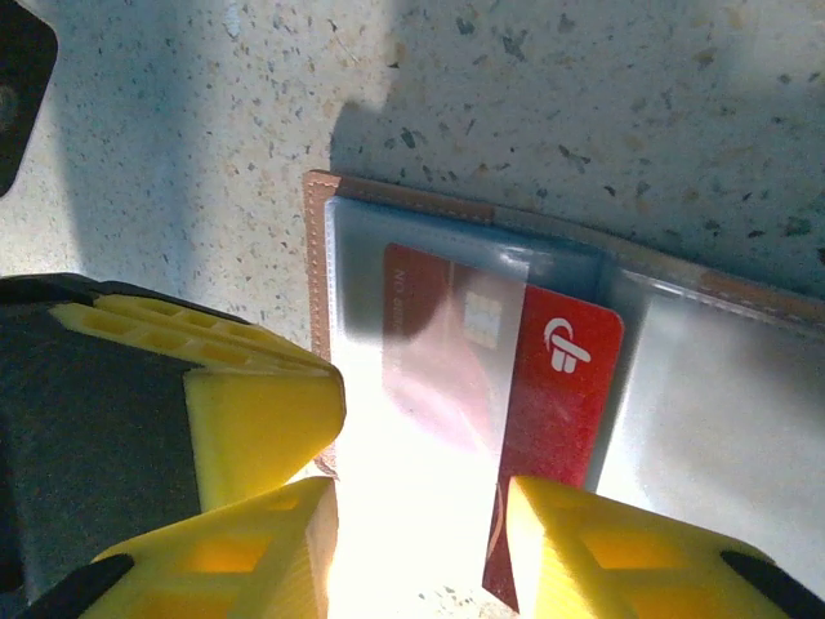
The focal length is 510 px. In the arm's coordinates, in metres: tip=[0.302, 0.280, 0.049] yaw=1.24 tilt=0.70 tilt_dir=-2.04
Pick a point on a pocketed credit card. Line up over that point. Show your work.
Pocketed credit card: pixel (499, 364)
Spot straight below the gripper: (496, 437)
Error right in the picture ≈ 0.000 m
Error up in the picture ≈ 0.019 m
Picture right, in the arm's axes = (cos(yaw), sin(yaw)) = (cos(1.24), sin(1.24)) = (0.325, 0.946)
Picture up, in the arm's axes = (-sin(yaw), cos(yaw)) = (-0.946, 0.325)
Move = error right · picture right + error up · picture up = 0.000 · (0.325, 0.946) + 0.019 · (-0.946, 0.325) = (-0.018, 0.006) m
Target = tip + move = (0.302, 0.280) + (-0.018, 0.006) = (0.284, 0.286) m
Length of the move = √((-0.018)² + 0.006²) = 0.019 m
Lined up to begin with (within 0.02 m)? 0.019 < 0.02, so yes
